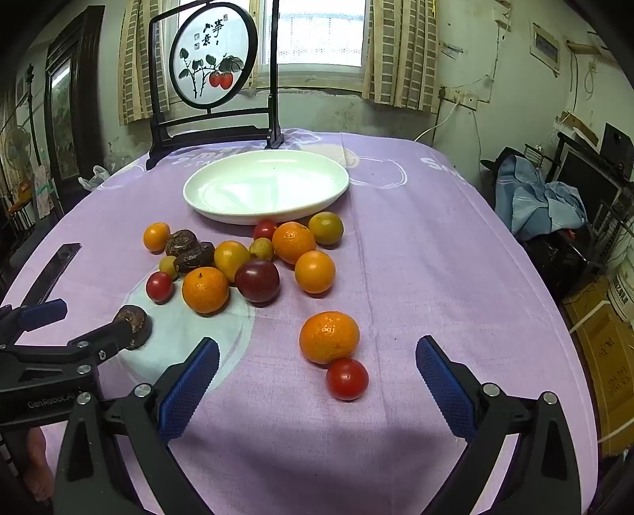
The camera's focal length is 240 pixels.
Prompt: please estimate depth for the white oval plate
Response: 37 cm.

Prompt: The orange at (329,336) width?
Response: 4 cm.

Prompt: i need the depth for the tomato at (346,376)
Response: 15 cm.

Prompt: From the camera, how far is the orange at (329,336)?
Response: 16 cm.

